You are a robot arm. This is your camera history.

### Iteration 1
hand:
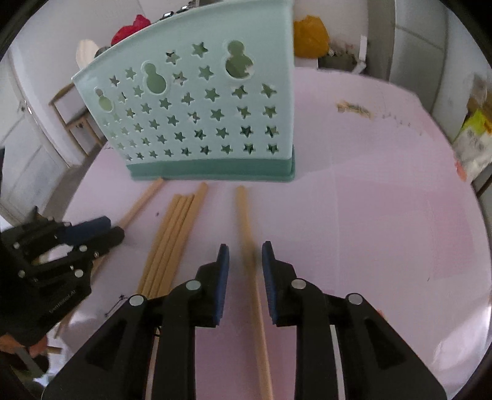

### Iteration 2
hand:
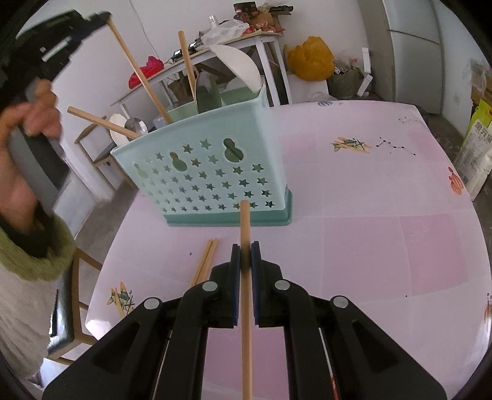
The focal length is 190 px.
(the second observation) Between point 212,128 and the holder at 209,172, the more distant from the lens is the holder at 209,172.
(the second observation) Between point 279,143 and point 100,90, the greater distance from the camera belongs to point 100,90.
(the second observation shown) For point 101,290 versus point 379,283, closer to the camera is point 379,283.
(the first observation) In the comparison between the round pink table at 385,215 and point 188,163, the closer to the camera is the round pink table at 385,215.
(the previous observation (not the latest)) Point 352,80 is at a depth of 0.301 meters.
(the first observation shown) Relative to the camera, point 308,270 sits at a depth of 0.120 meters.
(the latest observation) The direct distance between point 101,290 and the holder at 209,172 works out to 0.276 meters.
